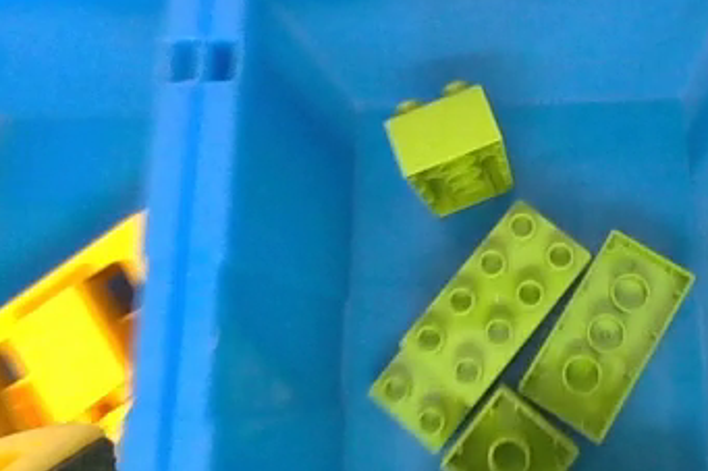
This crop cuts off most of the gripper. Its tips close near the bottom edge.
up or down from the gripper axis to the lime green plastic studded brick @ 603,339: down
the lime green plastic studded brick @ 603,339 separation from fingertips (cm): 18.8
